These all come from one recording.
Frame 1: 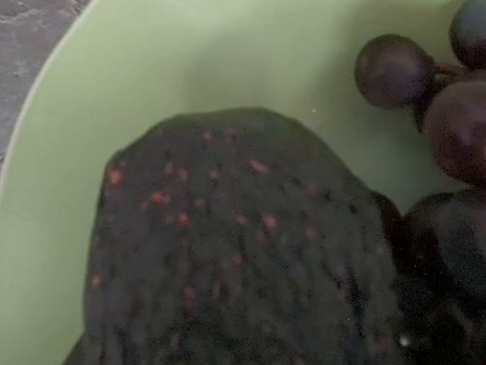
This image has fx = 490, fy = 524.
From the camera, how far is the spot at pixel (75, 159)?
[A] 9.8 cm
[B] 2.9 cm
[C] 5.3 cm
A
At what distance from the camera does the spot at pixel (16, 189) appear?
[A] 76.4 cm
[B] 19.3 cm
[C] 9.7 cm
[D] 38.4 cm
C
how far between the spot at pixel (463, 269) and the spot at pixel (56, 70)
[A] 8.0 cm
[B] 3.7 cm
A
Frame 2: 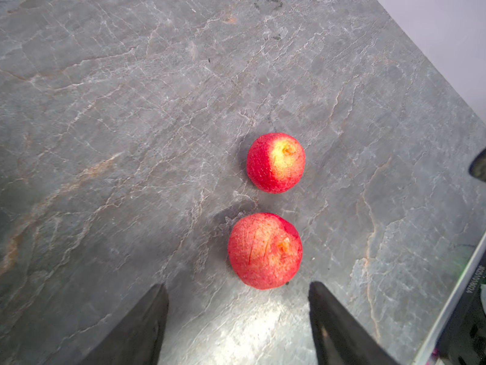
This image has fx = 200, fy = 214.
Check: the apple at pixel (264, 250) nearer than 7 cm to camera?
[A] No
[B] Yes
A
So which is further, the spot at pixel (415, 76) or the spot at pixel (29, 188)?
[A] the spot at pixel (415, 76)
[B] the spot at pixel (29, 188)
A
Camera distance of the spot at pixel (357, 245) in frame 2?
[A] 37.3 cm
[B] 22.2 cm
B
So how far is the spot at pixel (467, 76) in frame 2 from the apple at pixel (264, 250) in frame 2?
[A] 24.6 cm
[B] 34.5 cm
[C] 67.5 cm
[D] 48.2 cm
D
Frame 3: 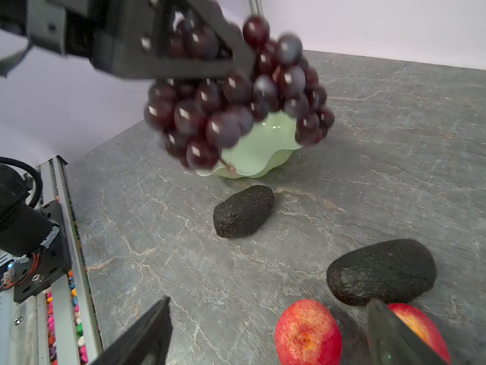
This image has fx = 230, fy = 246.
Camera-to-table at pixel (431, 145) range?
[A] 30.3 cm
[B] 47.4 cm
A
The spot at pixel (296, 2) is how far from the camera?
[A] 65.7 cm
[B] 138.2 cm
A
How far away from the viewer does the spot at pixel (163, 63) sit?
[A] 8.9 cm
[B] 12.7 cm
B
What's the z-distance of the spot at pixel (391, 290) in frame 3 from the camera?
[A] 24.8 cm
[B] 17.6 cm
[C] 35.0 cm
B
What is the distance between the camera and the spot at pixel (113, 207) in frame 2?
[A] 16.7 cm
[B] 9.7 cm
A
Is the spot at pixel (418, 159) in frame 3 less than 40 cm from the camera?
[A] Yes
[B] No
A
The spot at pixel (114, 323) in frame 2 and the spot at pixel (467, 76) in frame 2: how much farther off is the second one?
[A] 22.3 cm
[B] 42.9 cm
A
